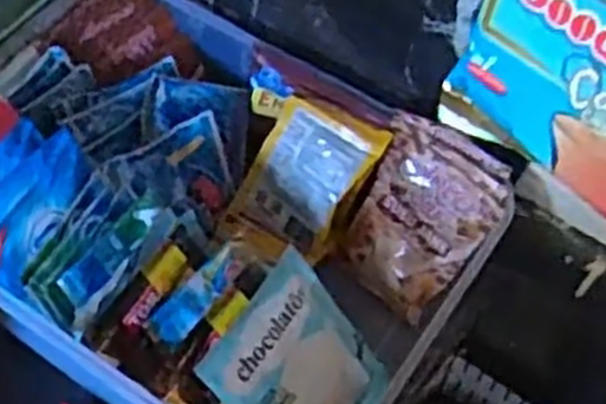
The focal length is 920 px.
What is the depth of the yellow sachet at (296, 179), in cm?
61.9
